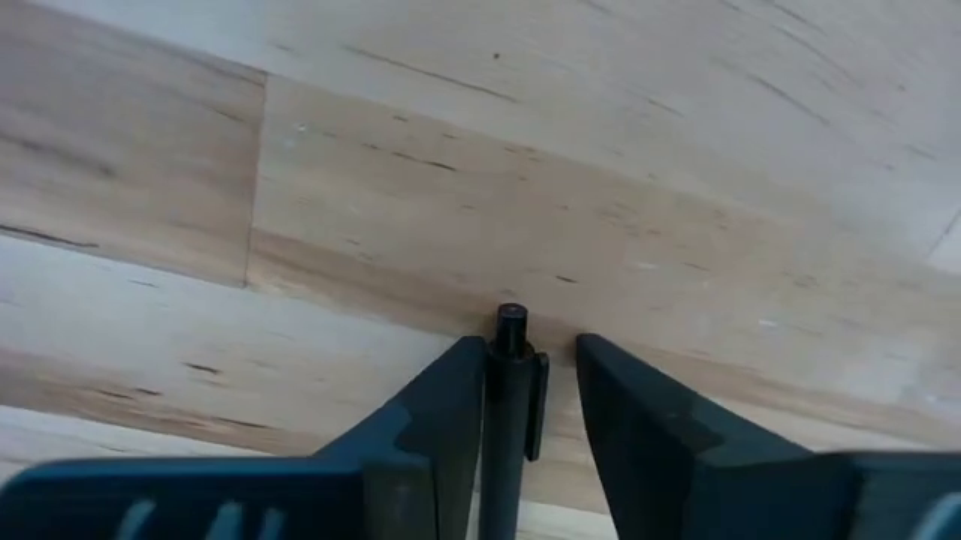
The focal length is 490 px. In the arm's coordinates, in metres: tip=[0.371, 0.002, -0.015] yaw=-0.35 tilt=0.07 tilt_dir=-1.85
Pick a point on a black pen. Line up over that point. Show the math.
Black pen: at (508, 405)
Going straight down, the gripper lands at: (536, 352)
Gap right in the image: about -0.007 m
Gap up in the image: about -0.004 m
Image right, in the arm's axes = (cos(yaw), sin(yaw)) = (cos(-0.35), sin(-0.35)) = (0.939, -0.343)
Image up, in the arm's axes = (-sin(yaw), cos(yaw)) = (0.343, 0.939)
Move = gap right * image right + gap up * image up = -0.007 * (0.939, -0.343) + (-0.004) * (0.343, 0.939) = (-0.008, -0.001) m
Goal = tip + move = (0.371, 0.002) + (-0.008, -0.001) = (0.363, 0.001) m
Length of the move = sqrt((-0.008)^2 + (-0.001)^2) = 0.008 m
Lined up to begin with (within 0.02 m)? 0.008 < 0.02, so yes
